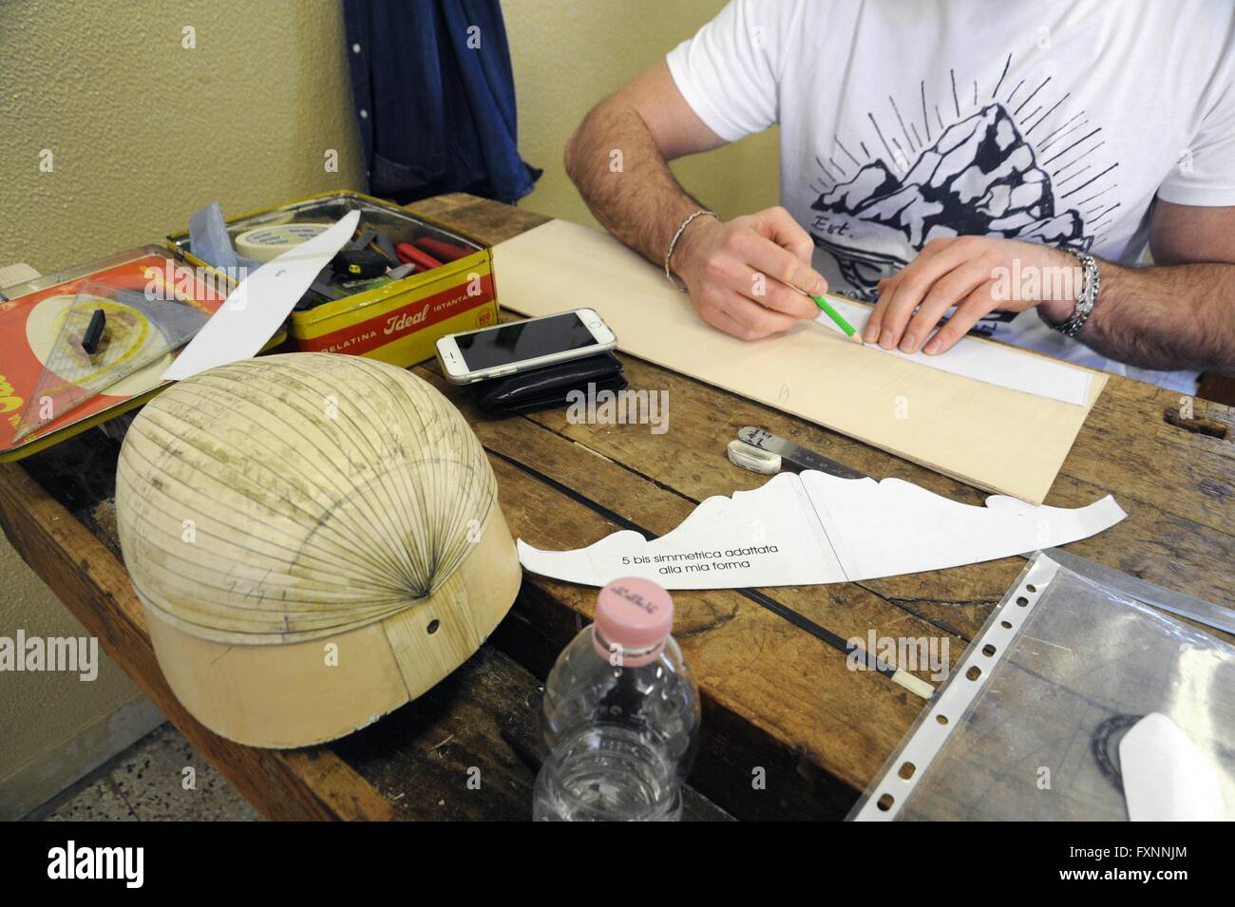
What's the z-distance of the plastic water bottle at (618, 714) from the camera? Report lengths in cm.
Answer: 41.3 centimeters or so.
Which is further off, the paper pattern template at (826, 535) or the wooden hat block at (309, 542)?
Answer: That would be the paper pattern template.
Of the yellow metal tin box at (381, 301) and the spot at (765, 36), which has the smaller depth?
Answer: the yellow metal tin box at (381, 301)
